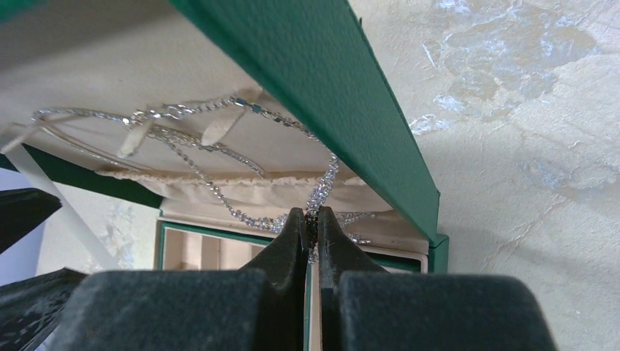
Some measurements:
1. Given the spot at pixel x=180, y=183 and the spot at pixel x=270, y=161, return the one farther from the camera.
spot at pixel x=180, y=183
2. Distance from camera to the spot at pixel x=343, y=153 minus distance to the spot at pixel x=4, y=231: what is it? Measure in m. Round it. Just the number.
-0.06
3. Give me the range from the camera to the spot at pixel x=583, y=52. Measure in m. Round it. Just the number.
0.18
